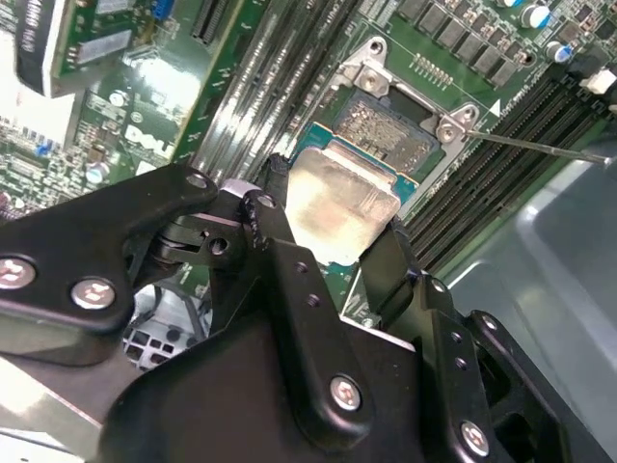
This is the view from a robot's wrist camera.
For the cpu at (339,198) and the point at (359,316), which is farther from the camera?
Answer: The point at (359,316).
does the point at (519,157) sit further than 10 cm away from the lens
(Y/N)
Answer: Y.
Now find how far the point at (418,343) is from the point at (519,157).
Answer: Around 14.1 cm.
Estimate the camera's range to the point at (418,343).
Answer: Around 9.5 cm.
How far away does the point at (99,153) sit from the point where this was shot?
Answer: Around 19.7 cm.
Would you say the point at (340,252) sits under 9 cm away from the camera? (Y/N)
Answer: N.
